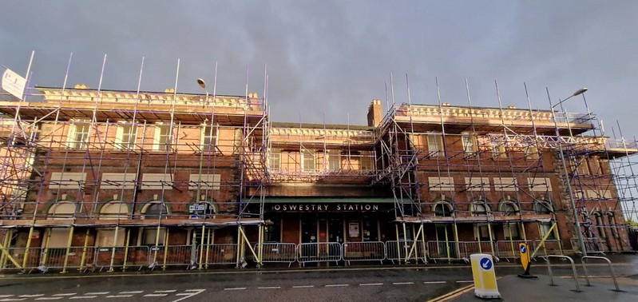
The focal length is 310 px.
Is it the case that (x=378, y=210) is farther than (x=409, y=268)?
Yes

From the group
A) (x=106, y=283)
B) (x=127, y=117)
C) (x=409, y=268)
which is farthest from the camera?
(x=127, y=117)

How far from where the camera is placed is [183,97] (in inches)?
753

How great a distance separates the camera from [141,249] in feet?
55.1

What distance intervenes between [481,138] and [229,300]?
19.3 metres

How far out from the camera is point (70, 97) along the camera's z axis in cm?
1823

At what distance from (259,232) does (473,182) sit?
14.3 meters

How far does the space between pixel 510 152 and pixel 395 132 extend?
29.3 ft

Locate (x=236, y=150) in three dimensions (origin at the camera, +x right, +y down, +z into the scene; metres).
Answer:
(-5.05, -0.02, 18.84)

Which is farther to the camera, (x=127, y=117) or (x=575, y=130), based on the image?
(x=575, y=130)

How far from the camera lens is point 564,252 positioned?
19.7m

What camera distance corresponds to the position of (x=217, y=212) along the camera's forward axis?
17672 mm

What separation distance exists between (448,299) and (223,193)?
13374mm

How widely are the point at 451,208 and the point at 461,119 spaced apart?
5950 mm

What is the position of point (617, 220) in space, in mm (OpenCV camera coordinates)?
(23184, 5424, 23828)

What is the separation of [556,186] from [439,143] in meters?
8.92

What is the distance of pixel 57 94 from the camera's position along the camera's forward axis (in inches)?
717

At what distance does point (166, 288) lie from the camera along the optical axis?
11.1m

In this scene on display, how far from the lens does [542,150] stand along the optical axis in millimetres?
21938

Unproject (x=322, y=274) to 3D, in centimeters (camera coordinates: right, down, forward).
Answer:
(18, 542, 1349)

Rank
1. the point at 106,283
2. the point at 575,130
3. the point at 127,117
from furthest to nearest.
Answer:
the point at 575,130
the point at 127,117
the point at 106,283

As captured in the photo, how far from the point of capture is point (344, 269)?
48.4 feet

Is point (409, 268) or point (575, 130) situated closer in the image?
point (409, 268)
